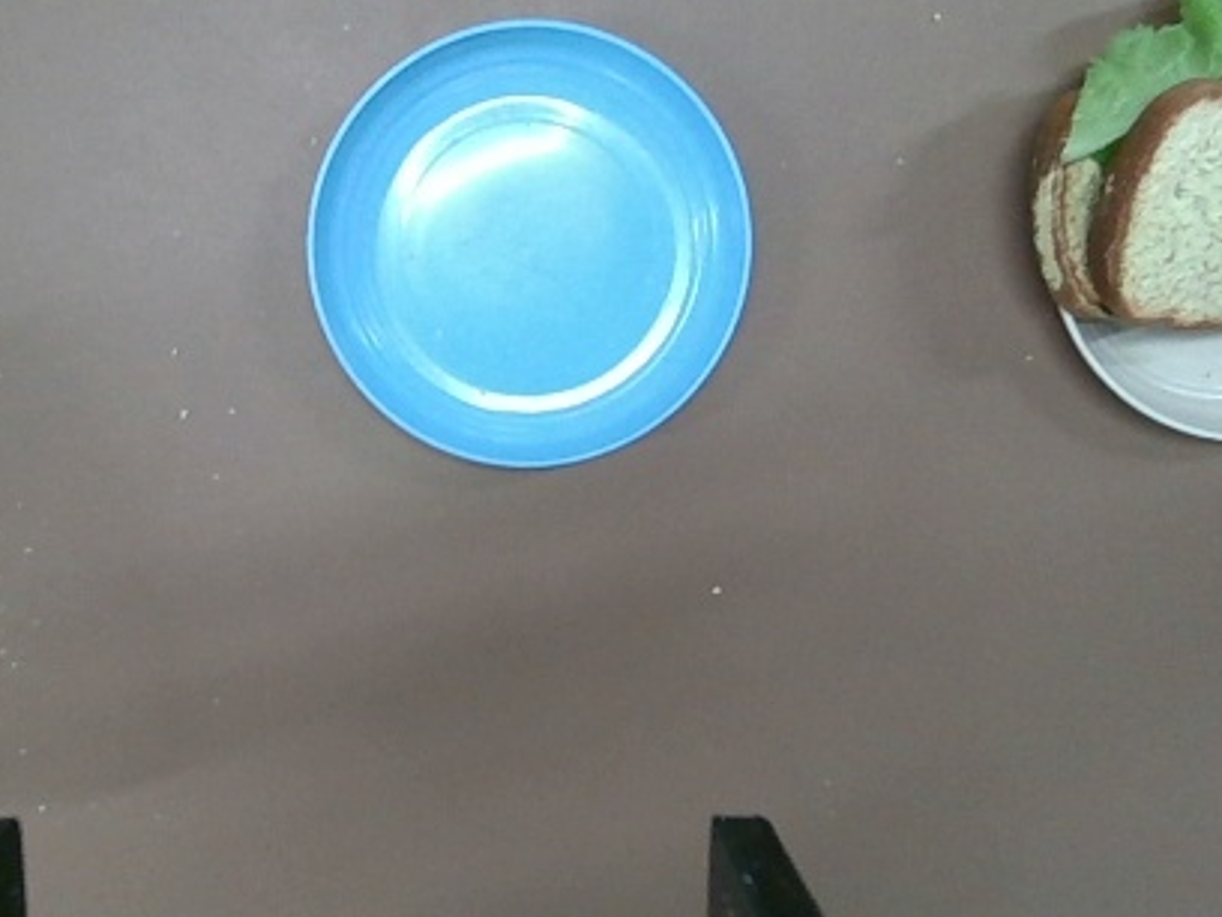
[request] The sandwich is where the blue plate at (531, 226) has to end up. Which way does it move, left or right?
[reply] Right
[request] Is a gripper opening of 40 centimeters wide enough to fit around the blue plate at (531, 226)? Write 1 for yes and 0 for no.
[reply] 1
